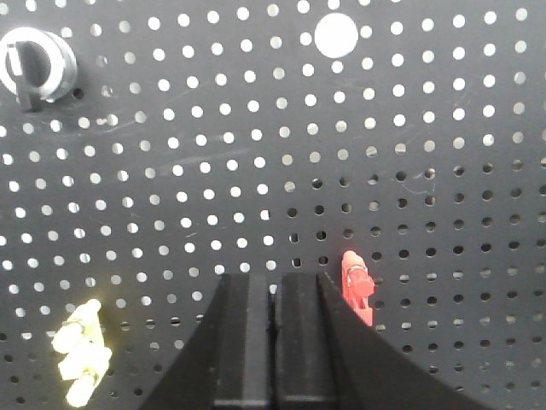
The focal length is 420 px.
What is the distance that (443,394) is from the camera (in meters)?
0.064

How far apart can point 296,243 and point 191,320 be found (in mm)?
84

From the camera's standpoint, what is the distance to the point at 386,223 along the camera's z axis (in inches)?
10.08

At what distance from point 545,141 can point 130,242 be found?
25.3 centimetres

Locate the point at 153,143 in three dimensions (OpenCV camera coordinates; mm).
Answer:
(-70, -28, 250)

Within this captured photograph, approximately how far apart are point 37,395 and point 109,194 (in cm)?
15.1

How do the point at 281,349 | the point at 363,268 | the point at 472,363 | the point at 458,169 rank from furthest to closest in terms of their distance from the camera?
the point at 472,363
the point at 458,169
the point at 363,268
the point at 281,349

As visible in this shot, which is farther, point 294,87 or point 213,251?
point 213,251

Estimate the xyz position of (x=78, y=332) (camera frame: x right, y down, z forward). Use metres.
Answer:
(-0.107, 0.079, 0.236)

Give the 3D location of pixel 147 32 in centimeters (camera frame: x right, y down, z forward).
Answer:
(-7.0, -8.9, 23.8)

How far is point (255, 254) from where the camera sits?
262mm

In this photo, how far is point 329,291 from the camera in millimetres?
101

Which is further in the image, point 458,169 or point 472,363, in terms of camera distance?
point 472,363

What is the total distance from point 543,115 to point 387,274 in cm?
12.7

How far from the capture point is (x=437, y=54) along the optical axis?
9.28 inches

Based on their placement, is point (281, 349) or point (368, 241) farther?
point (368, 241)

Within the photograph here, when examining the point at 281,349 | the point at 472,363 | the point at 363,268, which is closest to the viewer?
the point at 281,349

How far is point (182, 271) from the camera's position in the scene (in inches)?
10.44

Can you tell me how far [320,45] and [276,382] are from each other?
200 millimetres

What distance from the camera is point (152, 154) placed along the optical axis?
251 mm

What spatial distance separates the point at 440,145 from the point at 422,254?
0.067m

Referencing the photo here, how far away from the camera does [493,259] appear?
0.260 m

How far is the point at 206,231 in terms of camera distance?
26.0 centimetres
